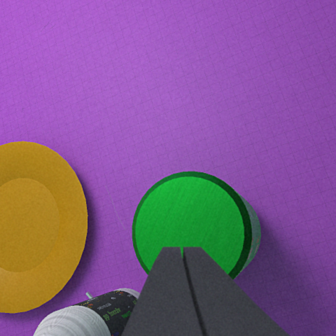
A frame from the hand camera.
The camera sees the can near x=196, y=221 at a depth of 221mm.
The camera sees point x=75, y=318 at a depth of 238mm.
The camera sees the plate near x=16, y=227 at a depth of 380mm.
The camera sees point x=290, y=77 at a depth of 329mm.
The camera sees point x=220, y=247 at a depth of 215mm.
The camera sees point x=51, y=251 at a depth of 363mm.
